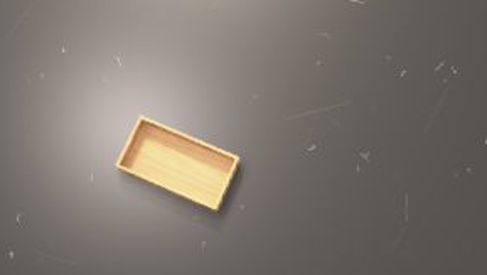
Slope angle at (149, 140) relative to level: 1 deg
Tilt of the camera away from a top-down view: 14 deg
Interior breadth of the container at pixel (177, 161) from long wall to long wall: 3.1 centimetres
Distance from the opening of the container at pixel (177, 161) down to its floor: 1.0 centimetres
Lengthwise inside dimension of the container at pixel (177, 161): 6.2 centimetres
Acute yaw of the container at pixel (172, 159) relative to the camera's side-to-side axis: 24 deg
